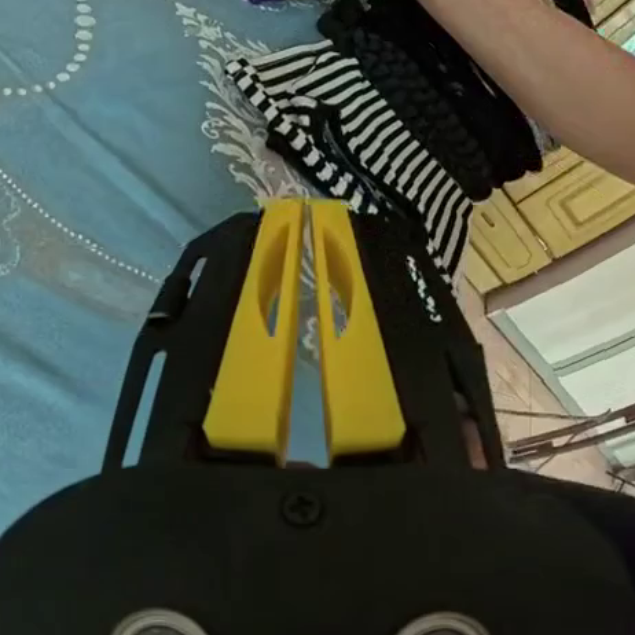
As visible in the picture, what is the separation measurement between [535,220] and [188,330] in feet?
4.61

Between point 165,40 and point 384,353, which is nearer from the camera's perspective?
point 384,353

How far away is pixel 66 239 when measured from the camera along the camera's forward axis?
0.20 meters

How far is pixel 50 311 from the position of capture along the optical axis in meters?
0.18

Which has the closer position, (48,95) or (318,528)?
(318,528)

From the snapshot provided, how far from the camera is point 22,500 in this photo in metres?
0.15

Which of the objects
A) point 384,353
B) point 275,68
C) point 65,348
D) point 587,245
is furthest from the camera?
point 587,245

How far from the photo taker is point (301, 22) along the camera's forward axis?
1.525ft

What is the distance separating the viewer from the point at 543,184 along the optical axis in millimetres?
1100

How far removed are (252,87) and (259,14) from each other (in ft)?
0.70

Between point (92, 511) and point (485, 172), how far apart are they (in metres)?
0.63

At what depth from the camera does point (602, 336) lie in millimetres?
1353

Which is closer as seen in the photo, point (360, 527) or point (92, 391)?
point (360, 527)

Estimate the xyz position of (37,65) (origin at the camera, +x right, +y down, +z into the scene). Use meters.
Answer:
(-0.216, -0.176, 0.200)

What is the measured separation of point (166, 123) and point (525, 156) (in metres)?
0.53

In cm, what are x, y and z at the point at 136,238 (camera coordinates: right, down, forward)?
(-11.6, -4.6, 22.7)

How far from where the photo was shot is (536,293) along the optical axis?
1.33 metres

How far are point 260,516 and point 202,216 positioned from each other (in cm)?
24.2

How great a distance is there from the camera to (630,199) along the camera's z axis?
3.296 ft

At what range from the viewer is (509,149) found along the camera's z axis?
514 mm

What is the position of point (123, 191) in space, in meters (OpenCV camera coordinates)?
(-0.131, -0.079, 0.228)

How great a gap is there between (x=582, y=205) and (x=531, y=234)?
0.694 ft

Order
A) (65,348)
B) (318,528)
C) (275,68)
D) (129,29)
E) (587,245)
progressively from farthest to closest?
(587,245) > (275,68) > (129,29) > (65,348) > (318,528)
